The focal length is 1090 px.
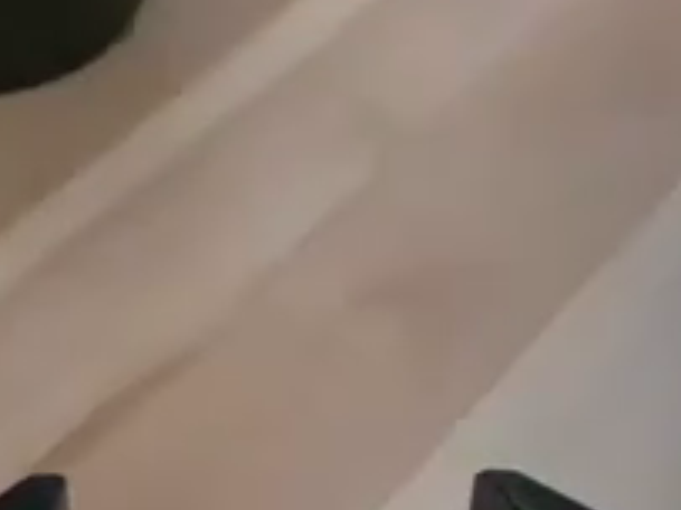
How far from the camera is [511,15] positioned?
0.273 metres

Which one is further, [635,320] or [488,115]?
[488,115]

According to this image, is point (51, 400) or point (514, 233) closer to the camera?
point (51, 400)

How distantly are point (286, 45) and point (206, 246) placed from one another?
0.059 meters

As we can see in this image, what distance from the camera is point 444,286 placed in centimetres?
22.9

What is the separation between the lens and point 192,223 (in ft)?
0.745

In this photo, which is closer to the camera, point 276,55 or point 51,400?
point 51,400

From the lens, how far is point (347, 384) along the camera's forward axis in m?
0.214

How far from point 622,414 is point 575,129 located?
0.069 metres

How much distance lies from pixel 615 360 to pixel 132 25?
129mm

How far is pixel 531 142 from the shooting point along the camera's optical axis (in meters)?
0.253

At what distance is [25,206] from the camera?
0.222m

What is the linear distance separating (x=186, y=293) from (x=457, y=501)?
0.066m

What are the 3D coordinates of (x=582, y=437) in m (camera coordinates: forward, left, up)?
(0.217, -0.045, -0.035)

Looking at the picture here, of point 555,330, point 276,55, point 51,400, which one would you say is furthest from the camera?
point 276,55

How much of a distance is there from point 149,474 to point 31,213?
0.206ft

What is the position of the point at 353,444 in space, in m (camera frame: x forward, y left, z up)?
(0.207, -0.002, -0.036)

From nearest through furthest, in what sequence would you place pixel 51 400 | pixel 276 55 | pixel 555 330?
pixel 51 400 → pixel 555 330 → pixel 276 55

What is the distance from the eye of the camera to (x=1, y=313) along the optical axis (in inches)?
8.19

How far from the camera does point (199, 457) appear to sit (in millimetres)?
200

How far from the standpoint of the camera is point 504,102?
0.846 ft

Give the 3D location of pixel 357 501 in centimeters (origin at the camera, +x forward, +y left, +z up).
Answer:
(20.1, -0.3, -4.6)

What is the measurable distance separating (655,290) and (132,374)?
109 millimetres
